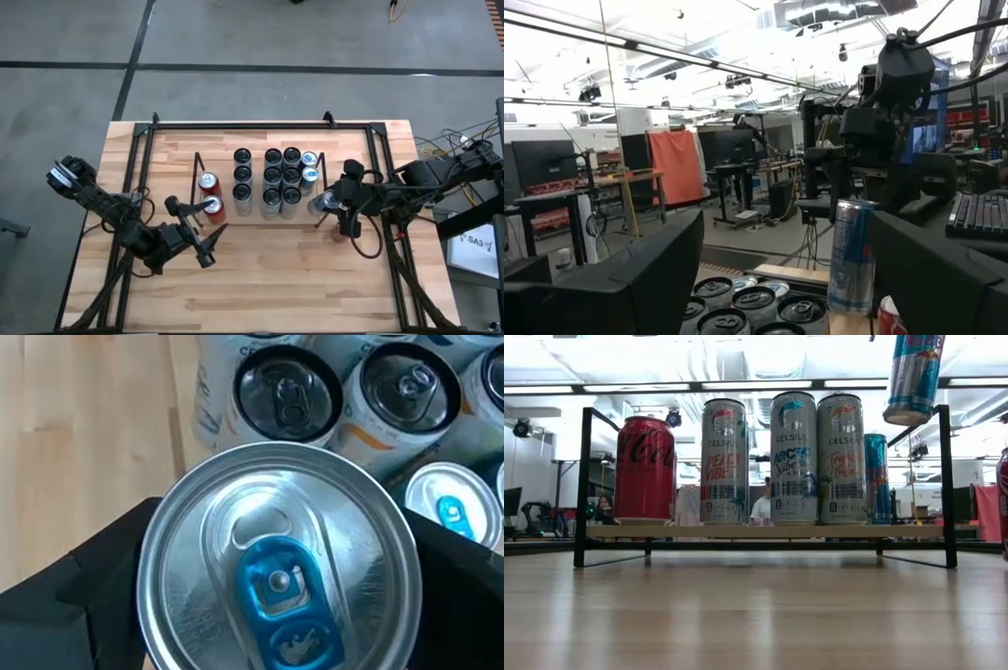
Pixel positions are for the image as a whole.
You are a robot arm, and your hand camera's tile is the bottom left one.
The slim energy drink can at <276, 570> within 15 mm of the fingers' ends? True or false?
False.
